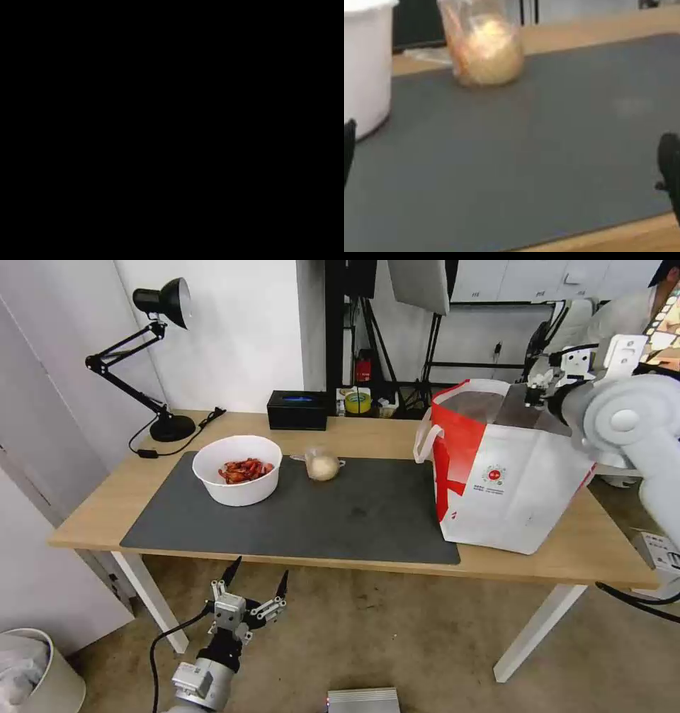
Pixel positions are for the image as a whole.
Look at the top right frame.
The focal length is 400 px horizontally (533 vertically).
### Depth estimate for point (584, 197), please.
Options: 0.160 meters | 0.281 meters | 0.494 meters
0.281 meters

### Which lies at a shorter distance from the camera: point (487, 80) or point (532, 150)?
Options: point (487, 80) | point (532, 150)
point (532, 150)

### Could you tell me how far apart point (521, 164) and point (532, 150) really are?
Options: 0.025 meters | 0.036 meters
0.025 meters

### Out of point (359, 40) and point (572, 110), which is closer in?
Options: point (359, 40) | point (572, 110)
point (359, 40)

### Taking depth into account, what's the distance between point (584, 197) and point (487, 80)?
Options: 0.115 meters | 0.231 meters
0.231 meters

### is point (521, 164) nearer to camera compared to point (679, 64)
Options: Yes | No
Yes

